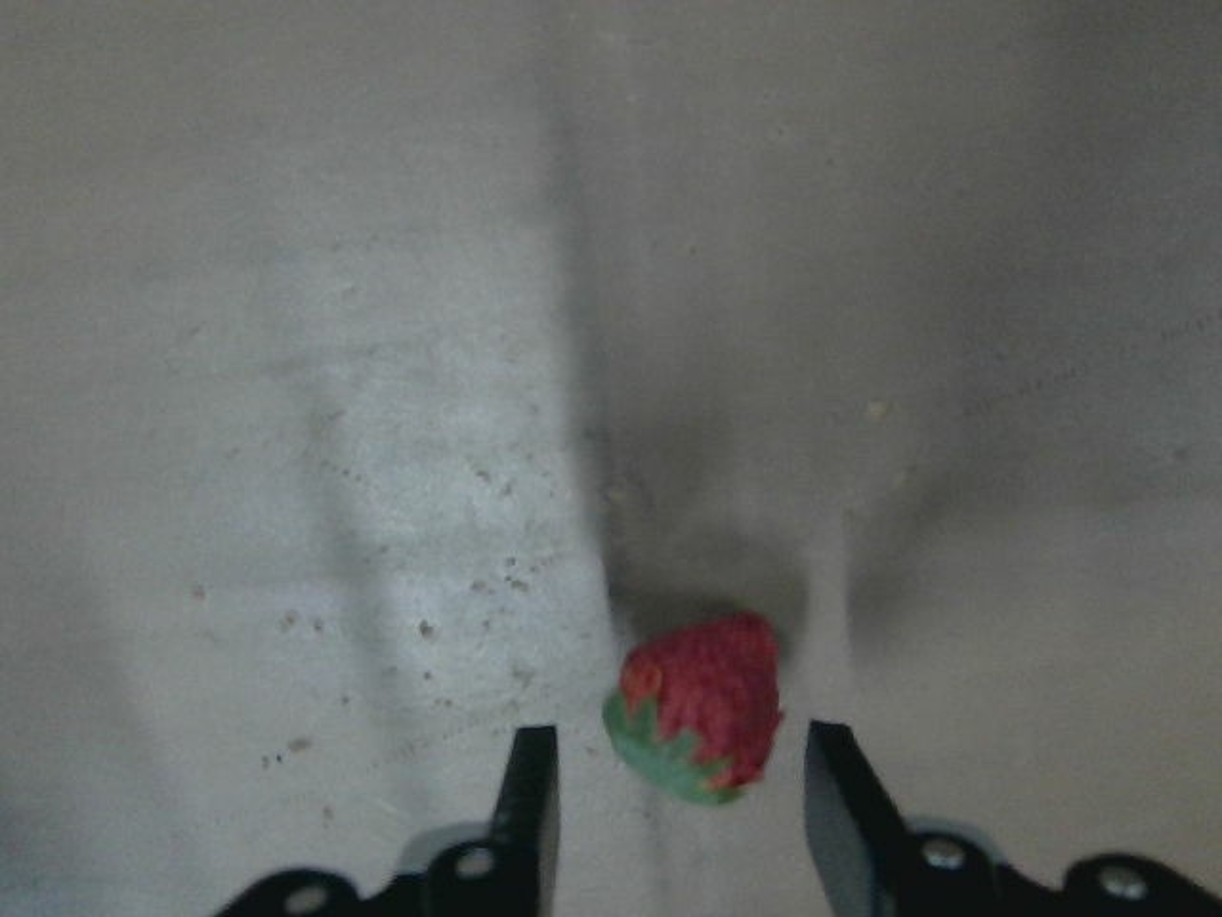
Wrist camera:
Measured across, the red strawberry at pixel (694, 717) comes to 3 cm.
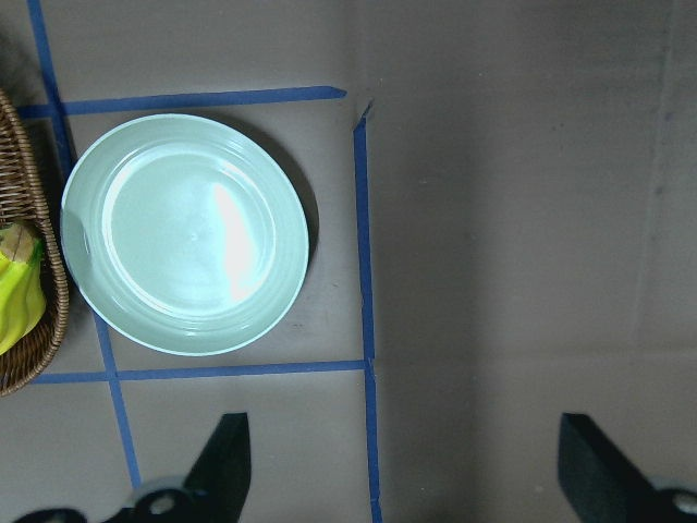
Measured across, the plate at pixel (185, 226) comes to 20 cm.
